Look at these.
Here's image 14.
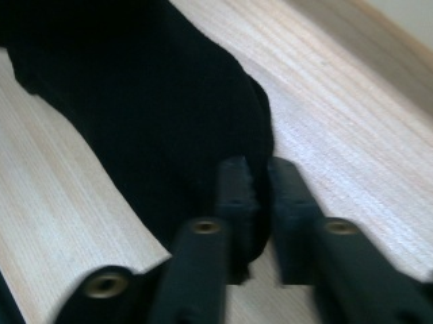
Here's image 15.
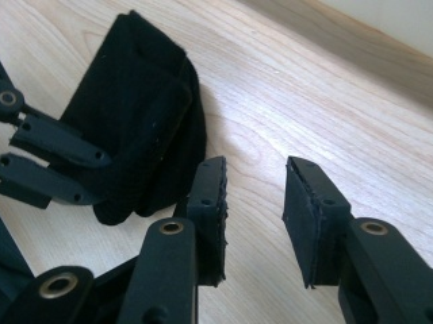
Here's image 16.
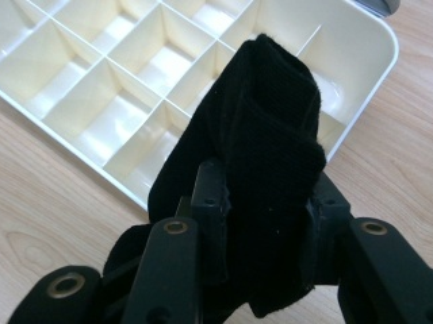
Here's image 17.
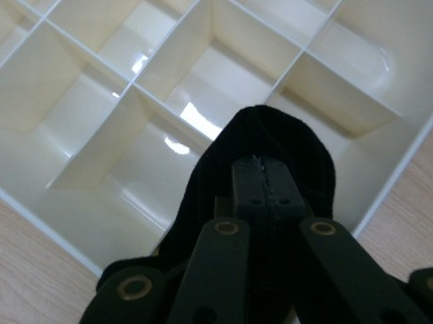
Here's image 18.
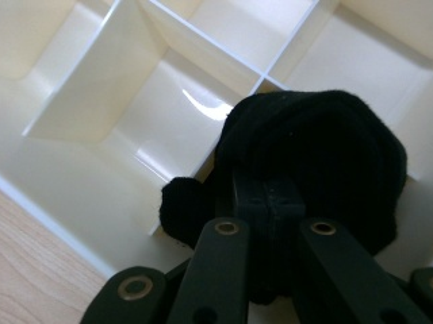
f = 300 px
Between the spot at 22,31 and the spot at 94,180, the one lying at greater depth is the spot at 22,31.
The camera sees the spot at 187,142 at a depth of 147 mm.
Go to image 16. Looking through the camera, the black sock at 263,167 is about 77 mm away.
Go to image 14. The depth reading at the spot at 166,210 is 126 mm.
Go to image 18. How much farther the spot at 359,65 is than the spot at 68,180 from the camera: 33 mm.
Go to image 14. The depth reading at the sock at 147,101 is 149 mm.
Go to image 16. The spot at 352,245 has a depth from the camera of 65 mm.
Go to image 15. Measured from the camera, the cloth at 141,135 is 129 mm away.
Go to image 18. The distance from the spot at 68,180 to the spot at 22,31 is 94 mm.
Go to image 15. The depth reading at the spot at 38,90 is 221 mm.
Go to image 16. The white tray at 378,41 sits 208 mm from the camera.
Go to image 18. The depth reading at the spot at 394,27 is 126 mm.
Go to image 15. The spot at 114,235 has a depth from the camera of 162 mm.
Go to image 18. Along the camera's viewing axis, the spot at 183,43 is 125 mm out.
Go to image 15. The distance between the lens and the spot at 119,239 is 160 mm.
